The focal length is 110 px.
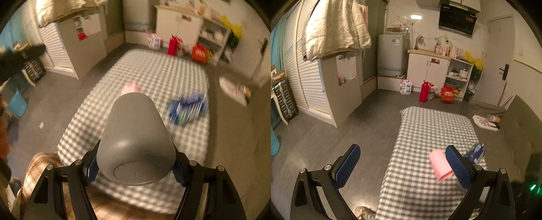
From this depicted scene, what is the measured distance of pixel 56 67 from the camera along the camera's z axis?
128.4cm

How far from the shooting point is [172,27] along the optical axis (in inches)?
49.17

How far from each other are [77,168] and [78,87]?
1.254m

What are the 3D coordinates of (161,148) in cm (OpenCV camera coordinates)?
(1.8, 2.8, 7.1)

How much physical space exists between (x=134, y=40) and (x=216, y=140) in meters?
1.945

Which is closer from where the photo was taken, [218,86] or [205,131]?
[205,131]

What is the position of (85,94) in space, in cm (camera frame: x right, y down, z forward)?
(-52.2, -16.3, 102.2)

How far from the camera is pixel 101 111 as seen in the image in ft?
0.992

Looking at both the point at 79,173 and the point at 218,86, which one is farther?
the point at 218,86

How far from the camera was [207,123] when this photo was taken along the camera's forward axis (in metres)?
0.266

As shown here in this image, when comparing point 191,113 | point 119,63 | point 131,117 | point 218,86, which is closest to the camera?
point 131,117

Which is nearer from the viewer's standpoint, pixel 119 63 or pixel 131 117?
pixel 131 117

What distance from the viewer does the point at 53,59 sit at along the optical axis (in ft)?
3.718

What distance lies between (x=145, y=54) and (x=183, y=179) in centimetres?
53.1

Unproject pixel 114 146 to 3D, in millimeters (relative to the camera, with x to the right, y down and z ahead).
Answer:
(-15, 25, 69)

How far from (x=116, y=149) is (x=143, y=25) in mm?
1944

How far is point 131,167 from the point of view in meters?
0.070

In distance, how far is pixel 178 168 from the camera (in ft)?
0.244

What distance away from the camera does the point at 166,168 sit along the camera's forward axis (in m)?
0.075

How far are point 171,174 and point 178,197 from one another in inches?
2.60

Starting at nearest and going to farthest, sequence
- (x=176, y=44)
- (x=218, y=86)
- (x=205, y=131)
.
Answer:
1. (x=205, y=131)
2. (x=218, y=86)
3. (x=176, y=44)

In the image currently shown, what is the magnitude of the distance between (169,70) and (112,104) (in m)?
0.267

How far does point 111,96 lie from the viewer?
13.00 inches
